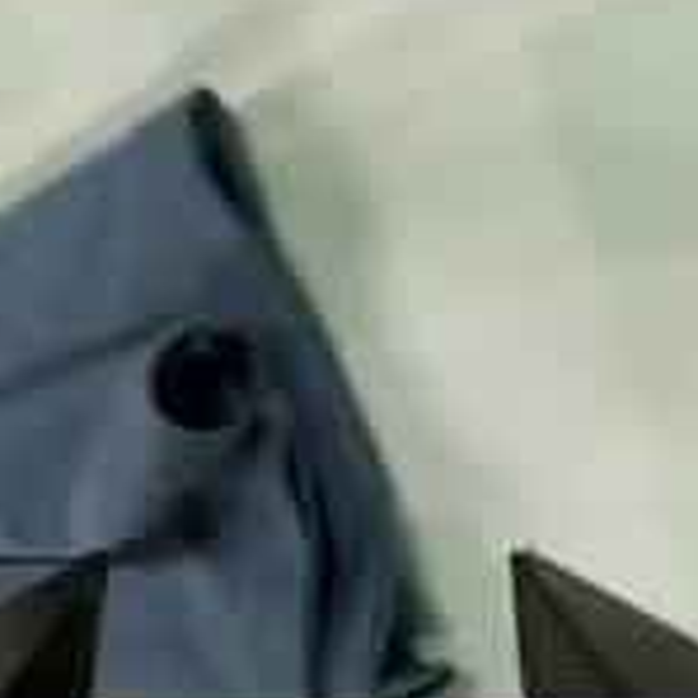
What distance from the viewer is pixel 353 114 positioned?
0.680 ft

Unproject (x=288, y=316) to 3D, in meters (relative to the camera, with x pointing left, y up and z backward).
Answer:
(0.013, 0.007, -0.232)

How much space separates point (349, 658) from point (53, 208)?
132 millimetres

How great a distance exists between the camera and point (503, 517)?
21.7 centimetres

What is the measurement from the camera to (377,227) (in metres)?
0.21

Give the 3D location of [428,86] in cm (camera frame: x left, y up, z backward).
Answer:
(-1.4, 4.7, -19.5)

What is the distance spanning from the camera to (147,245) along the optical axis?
0.815ft

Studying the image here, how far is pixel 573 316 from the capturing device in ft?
0.63

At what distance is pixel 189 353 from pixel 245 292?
22 millimetres

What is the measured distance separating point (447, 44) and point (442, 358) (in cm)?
6.0

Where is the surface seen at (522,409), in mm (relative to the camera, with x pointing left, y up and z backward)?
(-33, -12, -205)

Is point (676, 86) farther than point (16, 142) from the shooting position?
No

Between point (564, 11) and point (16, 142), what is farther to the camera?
point (16, 142)

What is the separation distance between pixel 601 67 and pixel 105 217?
129mm

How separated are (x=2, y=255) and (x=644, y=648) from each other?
20.0cm

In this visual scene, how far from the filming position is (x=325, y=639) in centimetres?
25.4

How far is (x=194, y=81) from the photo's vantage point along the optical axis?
0.23 metres

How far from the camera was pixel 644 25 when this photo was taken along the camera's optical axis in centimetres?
16.8

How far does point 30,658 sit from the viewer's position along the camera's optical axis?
149 millimetres

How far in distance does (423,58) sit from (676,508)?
0.300 ft

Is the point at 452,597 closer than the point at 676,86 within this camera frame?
No
